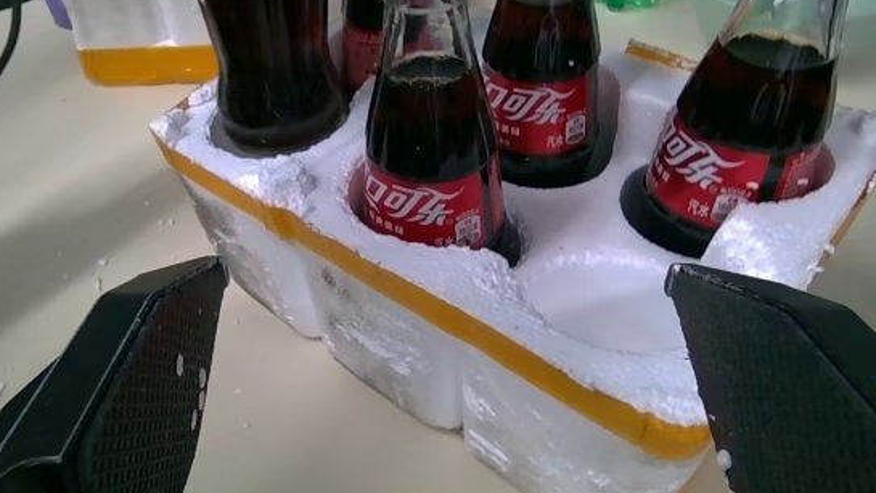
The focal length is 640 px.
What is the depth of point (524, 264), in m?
0.240
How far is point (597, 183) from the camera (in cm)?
26.4
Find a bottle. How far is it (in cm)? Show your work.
Pixel: (542, 47)
Edge pixels: (490, 26), (596, 25)
Size in the image = √((596 − 490)² + (26 − 25)²) = 106 px
True size ≈ 4.1 cm
Distance from the camera = focal length × true size / size in the image = 640 × 4.1 / 106 = 24.8 cm
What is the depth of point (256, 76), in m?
0.249
